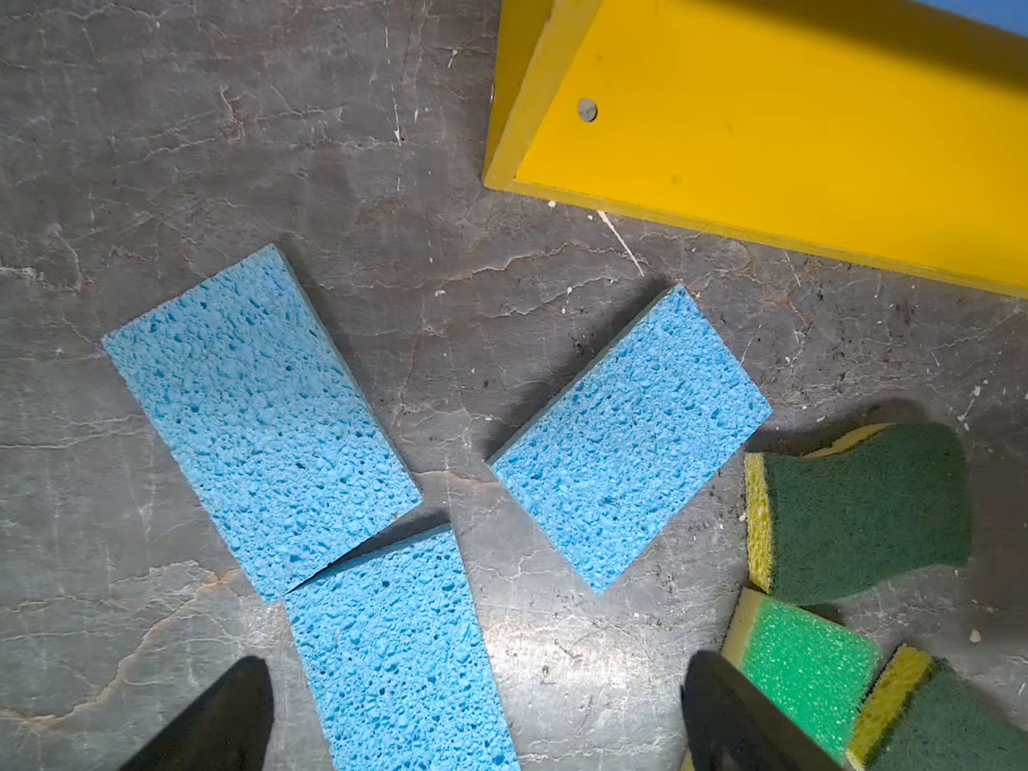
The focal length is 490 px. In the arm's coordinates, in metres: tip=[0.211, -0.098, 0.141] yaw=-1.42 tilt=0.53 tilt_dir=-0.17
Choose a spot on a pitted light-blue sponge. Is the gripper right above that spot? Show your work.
Pitted light-blue sponge: at (228, 363)
Going straight down, the gripper lands at: (431, 548)
Offset right in the image ~ -0.081 m
Offset up in the image ~ 0.074 m
Image right, in the arm's axes = (cos(yaw), sin(yaw)) = (cos(-1.42), sin(-1.42)) = (0.150, -0.989)
Image up, in the arm's axes = (-sin(yaw), cos(yaw)) = (0.989, 0.150)
Move = offset right * image right + offset up * image up = -0.081 * (0.150, -0.989) + 0.074 * (0.989, 0.150) = (0.061, 0.091) m
Goal = tip + move = (0.211, -0.098) + (0.061, 0.091) = (0.272, -0.007) m
Length of the move = sqrt(0.061**2 + 0.091**2) = 0.110 m
Lined up (within 0.02 m)? 0.110 >= 0.02, so no
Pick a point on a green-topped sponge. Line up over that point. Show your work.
Green-topped sponge: at (859, 510)
Going straight down, the gripper lands at: (431, 548)
Offset right in the image ~ 0.205 m
Offset up in the image ~ 0.010 m
Image right, in the arm's axes = (cos(yaw), sin(yaw)) = (cos(-1.42), sin(-1.42)) = (0.150, -0.989)
Image up, in the arm's axes = (-sin(yaw), cos(yaw)) = (0.989, 0.150)
Move = offset right * image right + offset up * image up = 0.205 * (0.150, -0.989) + 0.010 * (0.989, 0.150) = (0.041, -0.201) m
Goal = tip + move = (0.211, -0.098) + (0.041, -0.201) = (0.252, -0.299) m
Length of the move = sqrt(0.041**2 + (-0.201)**2) = 0.205 m
Lined up already (within 0.02 m)? 0.205 >= 0.02, so no
